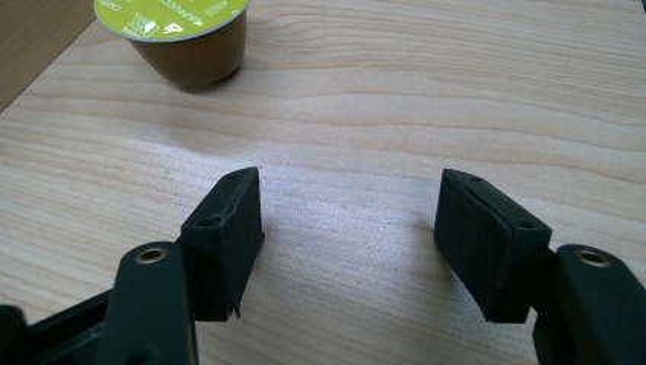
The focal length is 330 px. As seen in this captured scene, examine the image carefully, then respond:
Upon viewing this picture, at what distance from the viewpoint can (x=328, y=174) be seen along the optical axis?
0.118 m

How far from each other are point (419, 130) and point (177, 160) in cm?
9.2

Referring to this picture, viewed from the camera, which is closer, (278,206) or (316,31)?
(278,206)

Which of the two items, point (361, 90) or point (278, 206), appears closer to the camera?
point (278, 206)

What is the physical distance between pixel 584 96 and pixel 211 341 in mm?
168

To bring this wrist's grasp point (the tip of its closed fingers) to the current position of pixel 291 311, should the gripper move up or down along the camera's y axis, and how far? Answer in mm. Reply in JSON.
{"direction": "down", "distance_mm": 31}

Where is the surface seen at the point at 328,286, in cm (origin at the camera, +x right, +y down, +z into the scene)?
(0.2, 3.1, 9.9)

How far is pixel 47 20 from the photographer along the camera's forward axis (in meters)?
0.139

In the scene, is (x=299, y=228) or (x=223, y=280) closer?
(x=223, y=280)

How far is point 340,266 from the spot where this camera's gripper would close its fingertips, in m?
0.022

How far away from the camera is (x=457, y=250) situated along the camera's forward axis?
0.082 meters

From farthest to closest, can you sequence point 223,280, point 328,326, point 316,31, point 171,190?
point 316,31 > point 171,190 > point 328,326 > point 223,280

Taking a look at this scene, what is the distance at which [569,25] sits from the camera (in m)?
0.160

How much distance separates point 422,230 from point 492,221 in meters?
0.039

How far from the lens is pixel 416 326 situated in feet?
0.306

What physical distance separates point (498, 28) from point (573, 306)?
0.148 metres

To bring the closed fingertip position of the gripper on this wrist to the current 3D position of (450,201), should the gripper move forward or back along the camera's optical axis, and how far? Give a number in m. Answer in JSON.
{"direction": "back", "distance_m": 0.026}

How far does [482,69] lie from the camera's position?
0.145m

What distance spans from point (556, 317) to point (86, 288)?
0.120 metres

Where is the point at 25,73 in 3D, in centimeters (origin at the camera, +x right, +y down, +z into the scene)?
(-12.3, -4.5, 13.6)

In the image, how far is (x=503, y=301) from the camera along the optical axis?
6.8cm

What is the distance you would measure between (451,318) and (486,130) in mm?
73

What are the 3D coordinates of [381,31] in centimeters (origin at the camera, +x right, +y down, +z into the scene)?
(2.8, -7.2, 15.7)

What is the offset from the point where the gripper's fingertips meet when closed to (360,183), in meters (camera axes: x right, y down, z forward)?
(0.004, -0.006, 0.004)

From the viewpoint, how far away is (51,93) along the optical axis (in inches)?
5.39

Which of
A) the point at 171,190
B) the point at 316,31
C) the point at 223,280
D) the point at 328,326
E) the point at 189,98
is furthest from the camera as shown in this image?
the point at 316,31

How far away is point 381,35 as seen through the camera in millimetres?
155
